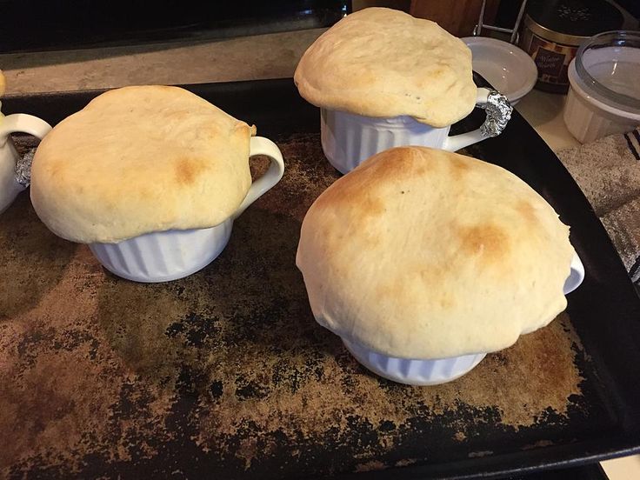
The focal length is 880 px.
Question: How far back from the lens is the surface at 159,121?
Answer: 0.545 metres

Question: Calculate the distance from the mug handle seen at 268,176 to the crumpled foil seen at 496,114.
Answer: 0.162 metres

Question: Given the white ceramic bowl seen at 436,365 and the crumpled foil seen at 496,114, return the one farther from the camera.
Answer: The crumpled foil

